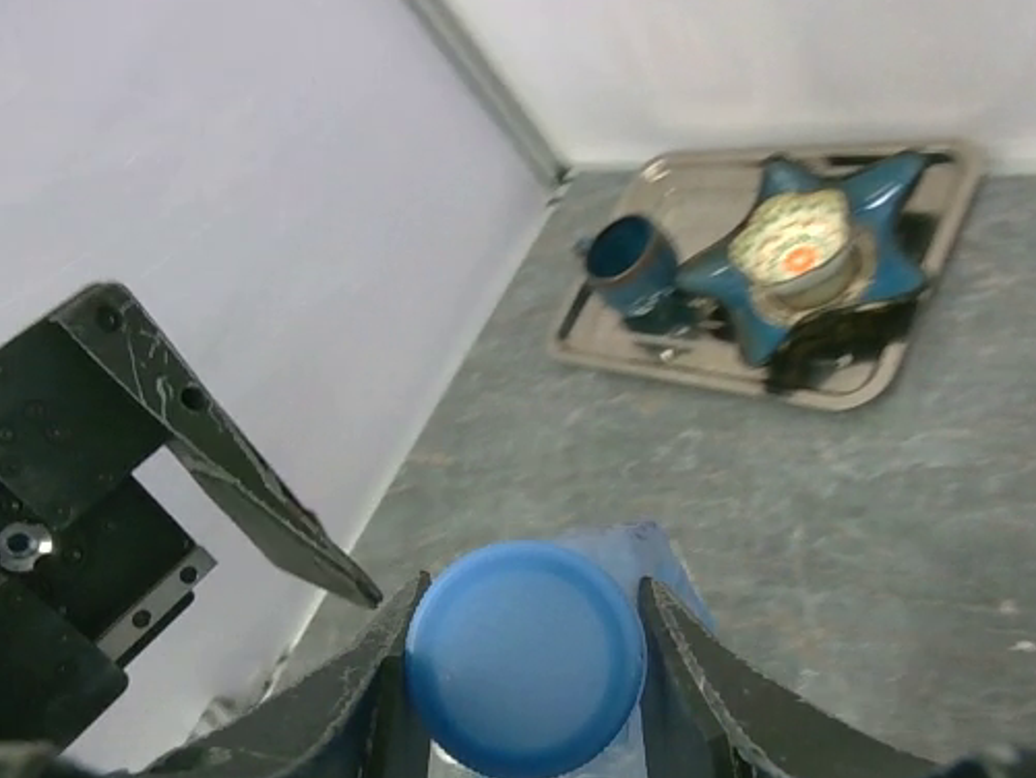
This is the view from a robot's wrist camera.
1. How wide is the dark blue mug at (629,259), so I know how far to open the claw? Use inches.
3.1 inches
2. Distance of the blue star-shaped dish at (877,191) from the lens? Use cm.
63.5 centimetres
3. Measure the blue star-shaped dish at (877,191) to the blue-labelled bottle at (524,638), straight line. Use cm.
63.7 centimetres
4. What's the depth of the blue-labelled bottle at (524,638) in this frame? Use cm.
11.1 centimetres
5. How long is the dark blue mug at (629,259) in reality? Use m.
0.111 metres
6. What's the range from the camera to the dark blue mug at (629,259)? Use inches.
30.0 inches
